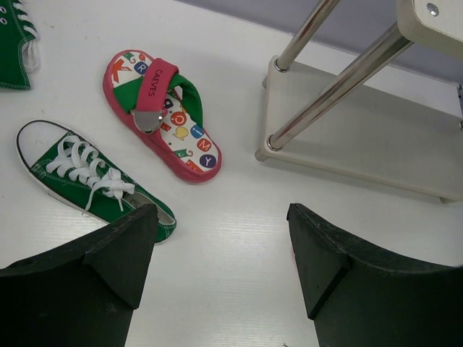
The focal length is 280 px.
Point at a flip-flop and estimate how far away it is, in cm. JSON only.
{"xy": [140, 82], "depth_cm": 44.0}
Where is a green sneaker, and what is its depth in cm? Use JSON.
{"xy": [66, 164], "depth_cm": 37.2}
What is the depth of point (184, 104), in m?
0.472
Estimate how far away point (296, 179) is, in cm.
54.4
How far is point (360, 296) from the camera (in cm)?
6.7
